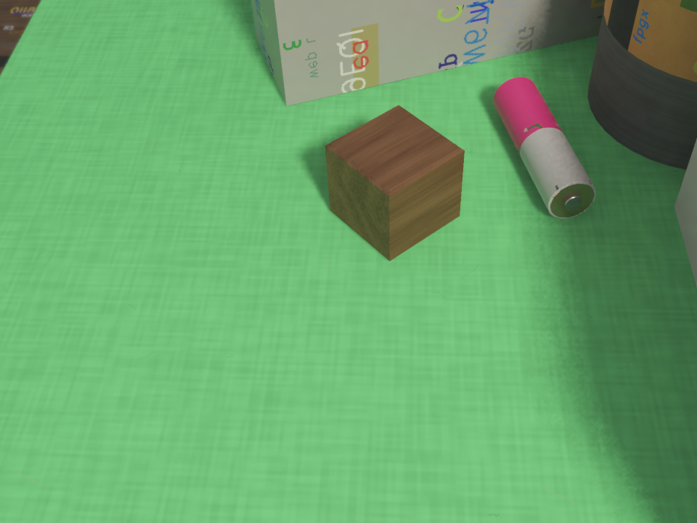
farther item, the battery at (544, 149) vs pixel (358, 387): the battery at (544, 149)
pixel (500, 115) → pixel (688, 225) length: 9 cm
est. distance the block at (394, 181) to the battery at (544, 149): 7 cm
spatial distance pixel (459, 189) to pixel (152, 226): 12 cm
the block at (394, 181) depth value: 29 cm
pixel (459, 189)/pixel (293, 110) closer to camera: pixel (459, 189)
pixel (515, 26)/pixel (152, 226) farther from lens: pixel (515, 26)
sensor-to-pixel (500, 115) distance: 35 cm
